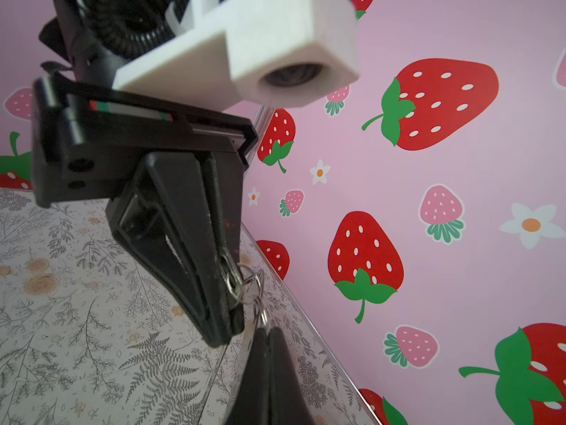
From the viewpoint of this photo, the point at (211, 46) is 3.0in away.
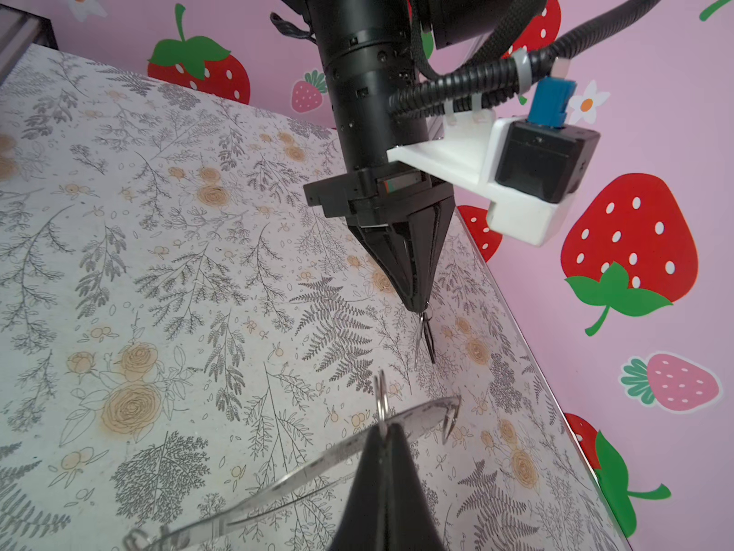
From the viewpoint of this photo, the point at (651, 464) is 15.1in away.
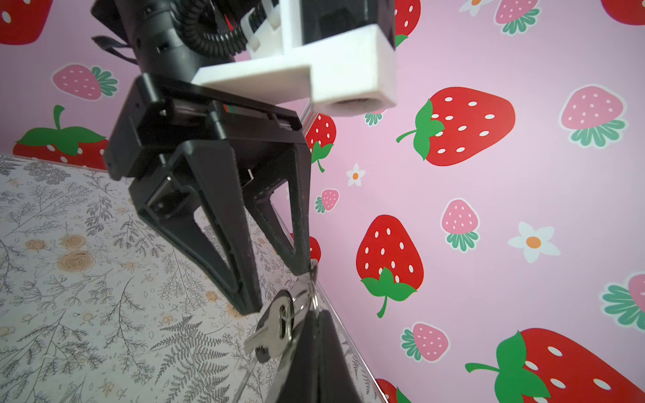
From the viewpoint of this photo, the point at (499, 227) is 16.6in away.
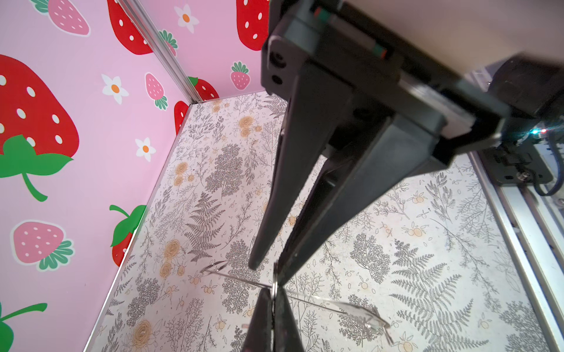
From the viewpoint of this photo, the point at (103, 97) is 18.1in away.
